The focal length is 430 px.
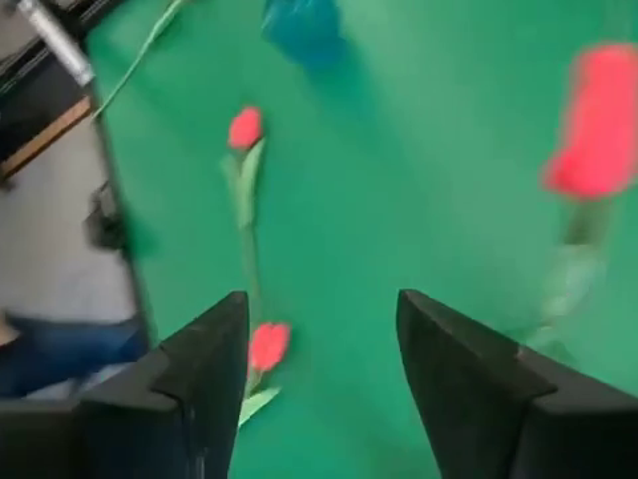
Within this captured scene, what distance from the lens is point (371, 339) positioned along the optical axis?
17.34 inches

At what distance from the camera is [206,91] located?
0.604 meters

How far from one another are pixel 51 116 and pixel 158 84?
189.5cm

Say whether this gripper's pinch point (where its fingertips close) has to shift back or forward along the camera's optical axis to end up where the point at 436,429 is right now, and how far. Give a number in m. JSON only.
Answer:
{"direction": "back", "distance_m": 0.021}

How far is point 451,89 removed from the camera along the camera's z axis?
46.9 cm

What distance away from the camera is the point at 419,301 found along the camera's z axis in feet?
0.320

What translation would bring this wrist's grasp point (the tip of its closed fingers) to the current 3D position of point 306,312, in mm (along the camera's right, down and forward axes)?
(-15, 61, 364)

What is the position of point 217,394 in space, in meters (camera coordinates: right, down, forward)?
(-0.017, 0.026, 0.071)

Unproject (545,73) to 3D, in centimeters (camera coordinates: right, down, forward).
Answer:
(21.8, -16.0, 43.8)

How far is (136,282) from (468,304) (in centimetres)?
41.8

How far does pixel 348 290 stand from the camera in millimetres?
461

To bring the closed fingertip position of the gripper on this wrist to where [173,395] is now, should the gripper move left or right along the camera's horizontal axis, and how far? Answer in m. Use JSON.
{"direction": "left", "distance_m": 0.020}

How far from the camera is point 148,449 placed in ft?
0.143

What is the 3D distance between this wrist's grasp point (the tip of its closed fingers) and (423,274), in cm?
34.3

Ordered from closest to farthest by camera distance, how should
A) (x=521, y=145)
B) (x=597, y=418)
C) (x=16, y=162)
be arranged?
1. (x=597, y=418)
2. (x=521, y=145)
3. (x=16, y=162)

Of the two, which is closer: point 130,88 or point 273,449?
point 273,449

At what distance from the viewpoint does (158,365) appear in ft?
0.214

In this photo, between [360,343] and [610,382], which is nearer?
[610,382]

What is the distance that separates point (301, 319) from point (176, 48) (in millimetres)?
466

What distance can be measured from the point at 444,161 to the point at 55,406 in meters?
0.455

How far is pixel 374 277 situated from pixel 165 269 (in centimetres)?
28.0

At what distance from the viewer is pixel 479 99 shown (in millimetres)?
456

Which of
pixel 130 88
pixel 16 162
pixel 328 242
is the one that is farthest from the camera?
pixel 16 162

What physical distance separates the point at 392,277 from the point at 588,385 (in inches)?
15.13

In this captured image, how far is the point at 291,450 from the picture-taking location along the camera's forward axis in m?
0.445

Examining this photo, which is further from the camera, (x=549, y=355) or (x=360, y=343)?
(x=360, y=343)

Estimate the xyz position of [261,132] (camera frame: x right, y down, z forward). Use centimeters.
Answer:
(-7.4, -13.5, 54.4)
